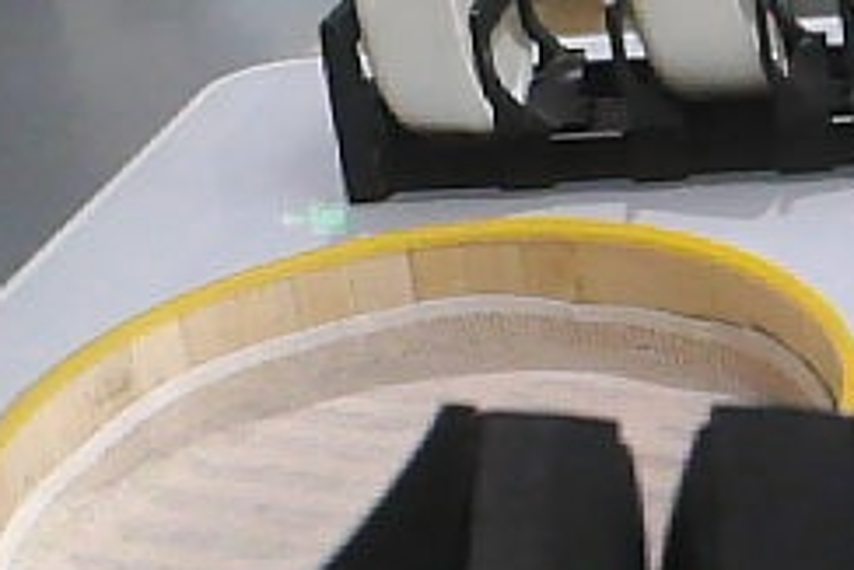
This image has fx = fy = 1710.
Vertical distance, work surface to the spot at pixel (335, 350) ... 3.6 cm
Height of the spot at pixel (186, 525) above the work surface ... 2.7 cm
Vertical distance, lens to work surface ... 26.4 cm
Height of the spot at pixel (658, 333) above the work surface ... 3.8 cm
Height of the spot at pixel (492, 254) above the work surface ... 5.7 cm
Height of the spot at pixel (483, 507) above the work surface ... 21.0 cm
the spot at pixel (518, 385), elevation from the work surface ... 2.8 cm
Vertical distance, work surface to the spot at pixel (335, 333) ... 4.1 cm
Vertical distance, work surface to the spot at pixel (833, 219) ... 0.0 cm
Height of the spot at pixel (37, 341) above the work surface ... 0.0 cm
